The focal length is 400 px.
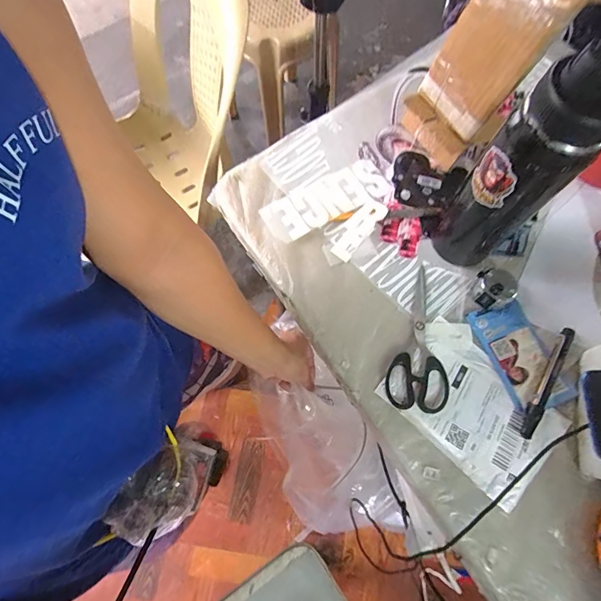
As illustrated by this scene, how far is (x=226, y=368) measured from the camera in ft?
2.363

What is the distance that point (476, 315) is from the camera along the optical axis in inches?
19.69

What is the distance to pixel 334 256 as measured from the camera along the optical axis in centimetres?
53.2

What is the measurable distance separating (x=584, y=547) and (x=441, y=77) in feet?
1.875

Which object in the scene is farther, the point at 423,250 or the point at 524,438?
the point at 423,250

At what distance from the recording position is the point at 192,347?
569mm

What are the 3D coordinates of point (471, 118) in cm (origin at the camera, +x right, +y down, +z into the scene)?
(22.2, -23.5, 51.3)

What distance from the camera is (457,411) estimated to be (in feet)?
1.517

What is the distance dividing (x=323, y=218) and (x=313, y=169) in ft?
0.296

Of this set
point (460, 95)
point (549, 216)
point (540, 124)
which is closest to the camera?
point (540, 124)

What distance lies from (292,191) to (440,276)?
234 mm

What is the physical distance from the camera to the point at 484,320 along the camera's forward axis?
0.497 meters

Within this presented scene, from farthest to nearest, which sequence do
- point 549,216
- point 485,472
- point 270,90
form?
point 270,90 → point 549,216 → point 485,472

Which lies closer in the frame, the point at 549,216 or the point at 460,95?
the point at 460,95

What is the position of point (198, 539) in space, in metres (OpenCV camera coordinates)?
(-0.285, 0.668, 1.110)

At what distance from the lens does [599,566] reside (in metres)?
0.419

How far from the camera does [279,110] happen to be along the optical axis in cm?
124.6

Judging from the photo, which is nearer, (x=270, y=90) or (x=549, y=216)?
(x=549, y=216)

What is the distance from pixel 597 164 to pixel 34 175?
2.110 feet

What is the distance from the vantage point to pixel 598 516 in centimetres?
43.1

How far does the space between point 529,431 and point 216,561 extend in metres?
0.988

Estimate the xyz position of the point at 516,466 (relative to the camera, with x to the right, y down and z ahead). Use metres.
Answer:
(0.239, 0.184, 0.440)

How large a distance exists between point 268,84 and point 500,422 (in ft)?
3.720
